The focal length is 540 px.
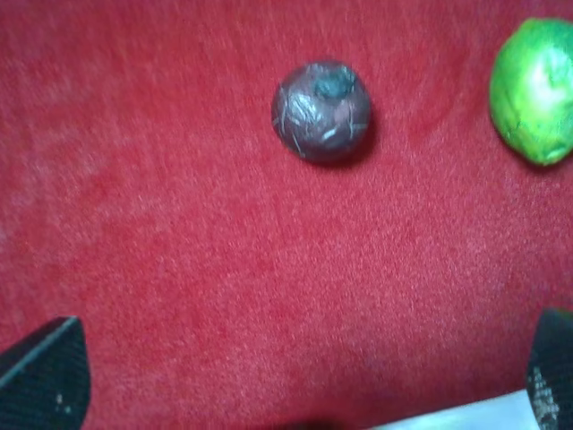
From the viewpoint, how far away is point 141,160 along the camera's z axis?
346mm

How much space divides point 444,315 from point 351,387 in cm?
7.2

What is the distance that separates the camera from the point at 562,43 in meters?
0.30

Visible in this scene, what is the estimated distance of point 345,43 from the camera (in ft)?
1.17

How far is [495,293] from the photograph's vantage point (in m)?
0.34

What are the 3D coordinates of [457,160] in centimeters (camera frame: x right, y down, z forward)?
(11.0, -3.2, 35.0)

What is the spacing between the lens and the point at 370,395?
333mm

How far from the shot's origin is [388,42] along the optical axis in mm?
357

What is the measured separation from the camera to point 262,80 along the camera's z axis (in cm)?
35.2

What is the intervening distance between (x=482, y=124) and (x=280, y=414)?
0.727 ft

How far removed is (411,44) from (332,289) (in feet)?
0.55

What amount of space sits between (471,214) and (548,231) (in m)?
0.05

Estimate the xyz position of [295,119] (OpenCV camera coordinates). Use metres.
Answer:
(0.006, -0.051, 0.302)

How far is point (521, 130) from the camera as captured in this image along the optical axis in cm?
31.9

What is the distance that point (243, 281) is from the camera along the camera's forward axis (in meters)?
0.34

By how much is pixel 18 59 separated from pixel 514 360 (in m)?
0.36

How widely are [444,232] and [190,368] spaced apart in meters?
0.18

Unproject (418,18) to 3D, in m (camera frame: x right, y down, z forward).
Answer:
(0.087, -0.126, 0.359)
